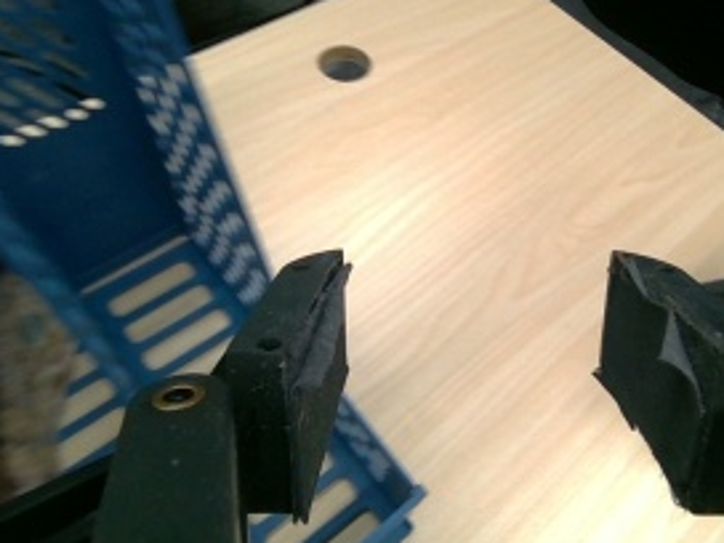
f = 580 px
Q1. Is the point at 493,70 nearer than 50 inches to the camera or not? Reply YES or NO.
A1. YES.

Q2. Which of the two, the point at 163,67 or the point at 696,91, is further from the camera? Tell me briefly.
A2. Probably the point at 696,91.

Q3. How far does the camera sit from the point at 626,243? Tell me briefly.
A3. It's roughly 17.9 inches from the lens.

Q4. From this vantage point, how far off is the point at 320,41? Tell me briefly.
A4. 22.1 inches or so.

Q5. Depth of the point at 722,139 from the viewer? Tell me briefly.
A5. Close to 20.4 inches.

